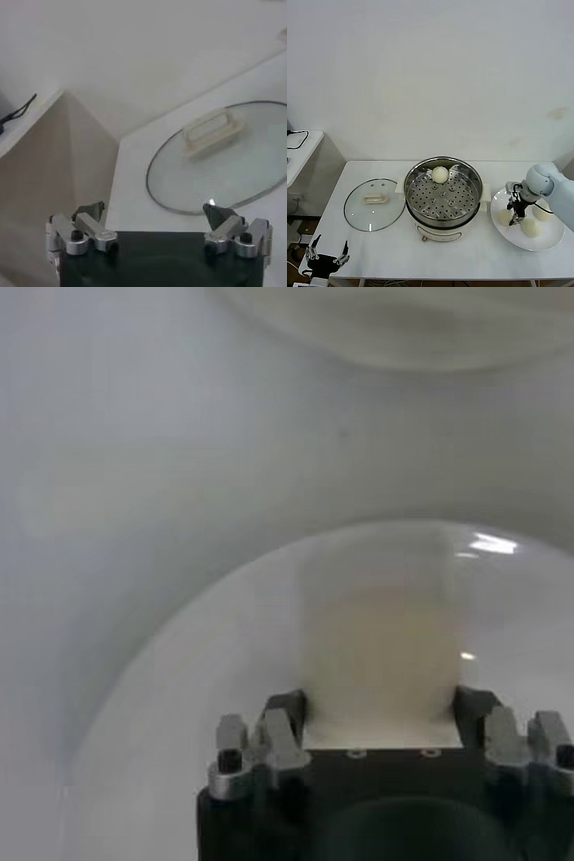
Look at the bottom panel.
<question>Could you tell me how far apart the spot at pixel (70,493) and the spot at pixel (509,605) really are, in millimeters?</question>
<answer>209 millimeters</answer>
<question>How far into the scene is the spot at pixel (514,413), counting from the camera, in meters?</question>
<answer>0.239 meters</answer>
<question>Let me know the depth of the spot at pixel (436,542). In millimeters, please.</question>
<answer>215 millimeters</answer>
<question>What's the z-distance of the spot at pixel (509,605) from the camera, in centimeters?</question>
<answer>22.0 centimeters</answer>
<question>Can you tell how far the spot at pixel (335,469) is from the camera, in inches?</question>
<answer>9.7 inches</answer>
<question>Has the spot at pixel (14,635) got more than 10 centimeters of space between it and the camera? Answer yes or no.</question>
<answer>yes</answer>
